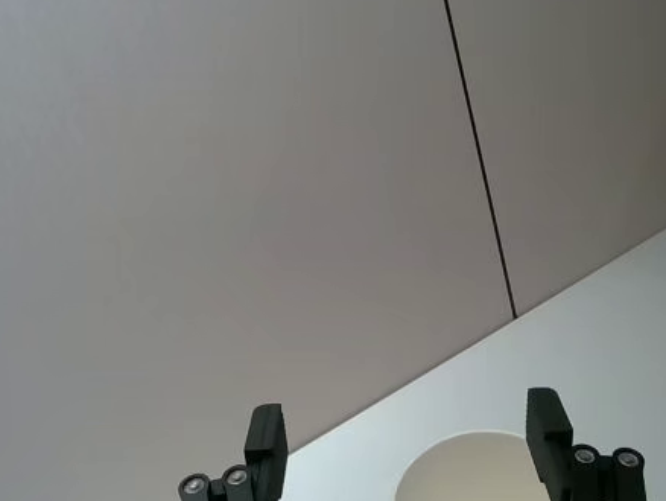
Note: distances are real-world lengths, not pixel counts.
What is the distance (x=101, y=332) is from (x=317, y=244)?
179 millimetres

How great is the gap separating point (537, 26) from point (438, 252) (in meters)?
0.24

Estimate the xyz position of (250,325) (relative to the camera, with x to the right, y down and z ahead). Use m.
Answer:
(-0.067, 0.061, 0.505)

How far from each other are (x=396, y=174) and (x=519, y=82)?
0.527 feet

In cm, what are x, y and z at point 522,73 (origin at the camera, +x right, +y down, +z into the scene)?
(18.5, -17.3, 56.5)

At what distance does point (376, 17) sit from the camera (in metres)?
0.49

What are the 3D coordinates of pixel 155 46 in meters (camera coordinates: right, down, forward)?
(-0.125, -0.144, 0.426)

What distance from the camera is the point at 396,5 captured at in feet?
1.63

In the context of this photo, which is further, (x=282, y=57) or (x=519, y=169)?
(x=519, y=169)

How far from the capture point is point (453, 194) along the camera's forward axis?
564 mm

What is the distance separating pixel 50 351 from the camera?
0.44m

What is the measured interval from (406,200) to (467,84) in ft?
0.40

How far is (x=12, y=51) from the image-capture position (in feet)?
1.28

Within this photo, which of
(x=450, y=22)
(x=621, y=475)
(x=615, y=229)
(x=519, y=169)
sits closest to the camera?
(x=621, y=475)

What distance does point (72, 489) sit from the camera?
0.47 m

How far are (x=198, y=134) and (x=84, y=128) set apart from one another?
0.08 m

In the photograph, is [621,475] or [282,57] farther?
[282,57]

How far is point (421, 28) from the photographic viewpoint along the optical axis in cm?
51.1

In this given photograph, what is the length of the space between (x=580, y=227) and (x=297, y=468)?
0.39 m

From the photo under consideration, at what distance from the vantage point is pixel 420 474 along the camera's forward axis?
0.33m

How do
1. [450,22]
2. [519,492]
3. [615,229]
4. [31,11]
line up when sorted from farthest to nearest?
[615,229]
[450,22]
[31,11]
[519,492]

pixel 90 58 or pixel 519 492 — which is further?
pixel 90 58

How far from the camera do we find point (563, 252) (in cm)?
64.2
